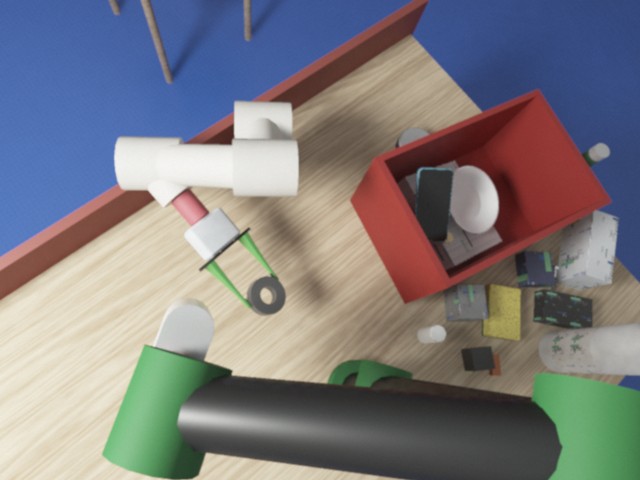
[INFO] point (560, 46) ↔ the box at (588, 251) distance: 1592 mm
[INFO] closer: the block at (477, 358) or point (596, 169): The block at (477, 358)
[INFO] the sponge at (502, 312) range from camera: 949 mm
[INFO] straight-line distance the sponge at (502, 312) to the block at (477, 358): 121 mm
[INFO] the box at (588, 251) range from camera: 941 mm
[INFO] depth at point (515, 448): 305 mm
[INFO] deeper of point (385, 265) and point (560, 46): Point (560, 46)
